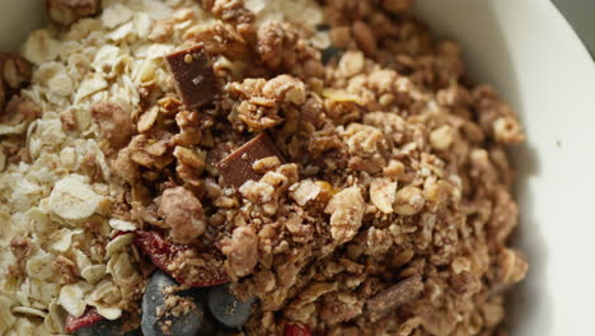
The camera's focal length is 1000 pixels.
Q1. What distance is the chocolate chunk at (247, 159) from the camera at? I need it in millimeters. Format: JSON
A1. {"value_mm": 201}

Q2. Distance from the dark chocolate piece at (192, 77) to the chocolate chunk at (247, 159)? I need it in millimeters. Format: JSON
A2. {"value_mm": 21}

Q3. What's the z-distance of the point at (383, 31) from the camera? I need it in millimeters. Format: JSON
A3. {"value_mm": 241}

Q4. Estimate the camera's range to the dark chocolate piece at (192, 77). I need it in millimeters. Format: JSON
A4. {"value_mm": 204}

Q5. Depth reading at the dried cranberry at (177, 251)? I need it in millimeters. Format: JSON
A5. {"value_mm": 197}

Q6. Give me the range from the camera to the blueberry at (228, 307). I need it in millimeters. Format: JSON
A6. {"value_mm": 199}

Q7. What's the spatial distance between the blueberry at (228, 307) and the dried cranberry at (177, 251)? I need it in millimeters. Format: JSON
A7. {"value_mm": 15}

Q8. camera to the point at (10, 135) distance pls
I need it in millimeters. Format: JSON
A8. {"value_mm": 213}

